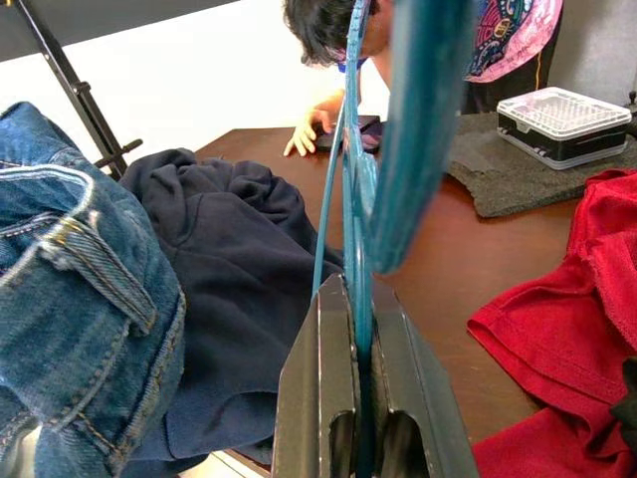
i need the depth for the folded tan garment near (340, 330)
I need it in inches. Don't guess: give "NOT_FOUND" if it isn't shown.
NOT_FOUND
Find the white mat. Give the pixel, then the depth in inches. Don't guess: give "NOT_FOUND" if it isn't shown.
NOT_FOUND
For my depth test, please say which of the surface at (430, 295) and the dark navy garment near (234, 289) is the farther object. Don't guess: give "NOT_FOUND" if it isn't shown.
The surface at (430, 295)
